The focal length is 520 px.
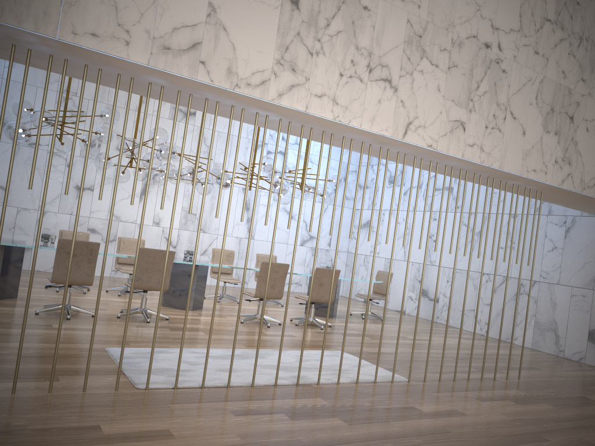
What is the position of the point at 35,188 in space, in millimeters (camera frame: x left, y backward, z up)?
(5386, -10603, 711)

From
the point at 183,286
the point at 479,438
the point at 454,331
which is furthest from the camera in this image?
the point at 454,331

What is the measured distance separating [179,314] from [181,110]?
5896mm

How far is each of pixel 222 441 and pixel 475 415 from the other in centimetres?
257

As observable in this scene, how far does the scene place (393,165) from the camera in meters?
13.6

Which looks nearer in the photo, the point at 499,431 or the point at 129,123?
the point at 499,431

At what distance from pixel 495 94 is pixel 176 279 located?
18.0ft

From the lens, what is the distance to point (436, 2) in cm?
525

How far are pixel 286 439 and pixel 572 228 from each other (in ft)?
25.0

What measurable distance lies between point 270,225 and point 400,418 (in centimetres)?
932

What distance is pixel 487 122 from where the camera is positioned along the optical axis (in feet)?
18.8

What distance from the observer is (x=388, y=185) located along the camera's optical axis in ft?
44.7

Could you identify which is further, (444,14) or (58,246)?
(58,246)

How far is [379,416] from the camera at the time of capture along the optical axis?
4.36 metres

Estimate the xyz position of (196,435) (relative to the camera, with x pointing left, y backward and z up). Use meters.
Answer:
(0.67, -3.40, -1.41)

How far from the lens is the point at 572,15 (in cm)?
643

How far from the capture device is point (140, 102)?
817cm

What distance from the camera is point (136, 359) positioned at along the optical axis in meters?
5.00

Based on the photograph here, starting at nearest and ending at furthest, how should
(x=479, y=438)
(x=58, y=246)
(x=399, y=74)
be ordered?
(x=479, y=438)
(x=399, y=74)
(x=58, y=246)

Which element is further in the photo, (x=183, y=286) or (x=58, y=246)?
(x=183, y=286)

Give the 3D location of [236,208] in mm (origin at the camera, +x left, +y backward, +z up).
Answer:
(1522, -12913, 371)

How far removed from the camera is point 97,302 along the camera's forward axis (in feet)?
13.0

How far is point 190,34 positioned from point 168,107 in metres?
8.35
